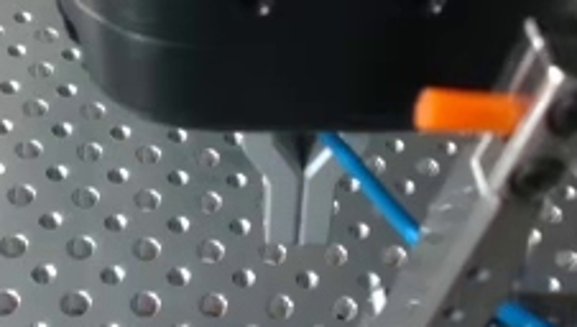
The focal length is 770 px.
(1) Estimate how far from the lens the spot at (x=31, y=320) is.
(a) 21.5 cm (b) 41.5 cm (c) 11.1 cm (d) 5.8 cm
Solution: (a) 21.5 cm
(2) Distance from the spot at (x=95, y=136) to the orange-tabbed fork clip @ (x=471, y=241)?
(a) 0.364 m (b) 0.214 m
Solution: (b) 0.214 m
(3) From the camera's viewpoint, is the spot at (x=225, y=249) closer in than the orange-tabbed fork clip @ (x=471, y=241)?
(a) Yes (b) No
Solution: (b) No
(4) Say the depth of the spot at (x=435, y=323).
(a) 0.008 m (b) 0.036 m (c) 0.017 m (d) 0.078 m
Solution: (d) 0.078 m
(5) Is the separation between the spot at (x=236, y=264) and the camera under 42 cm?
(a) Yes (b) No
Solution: (a) Yes
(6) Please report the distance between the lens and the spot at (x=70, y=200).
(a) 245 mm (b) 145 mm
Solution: (a) 245 mm
